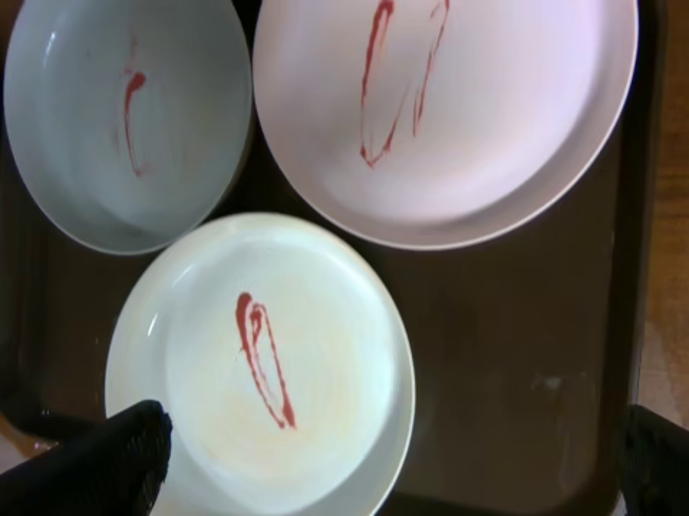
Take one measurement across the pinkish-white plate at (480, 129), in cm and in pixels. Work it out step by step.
Physical size: about 17.8 cm
Edges: (261, 124), (615, 124)
Size in pixels = 615 - 261 = 354 px
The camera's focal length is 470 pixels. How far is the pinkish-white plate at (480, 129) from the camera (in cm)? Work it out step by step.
Distance from the camera = focal length * physical size / size in pixels = 470 * 17.8 / 354 = 23.6 cm
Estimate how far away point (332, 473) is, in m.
0.262
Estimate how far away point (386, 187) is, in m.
0.258
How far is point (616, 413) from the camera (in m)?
0.225
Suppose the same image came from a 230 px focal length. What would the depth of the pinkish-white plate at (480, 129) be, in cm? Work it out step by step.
Distance from the camera = focal length * physical size / size in pixels = 230 * 17.8 / 354 = 11.6 cm
